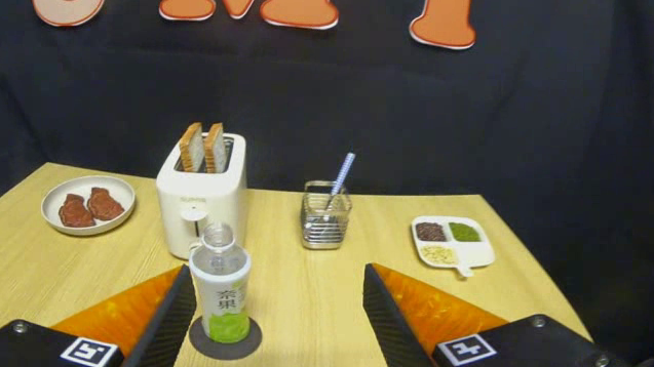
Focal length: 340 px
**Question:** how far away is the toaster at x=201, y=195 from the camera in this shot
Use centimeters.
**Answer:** ~41.6 cm.

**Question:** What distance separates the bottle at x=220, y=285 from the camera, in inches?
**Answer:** ~10.8 in.

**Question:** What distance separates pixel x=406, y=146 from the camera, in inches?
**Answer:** ~28.8 in.

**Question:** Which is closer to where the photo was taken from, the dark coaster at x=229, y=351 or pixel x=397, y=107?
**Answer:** The dark coaster at x=229, y=351.

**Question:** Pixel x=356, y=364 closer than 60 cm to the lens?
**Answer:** Yep.

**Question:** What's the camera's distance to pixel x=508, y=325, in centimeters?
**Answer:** ~8.7 cm.

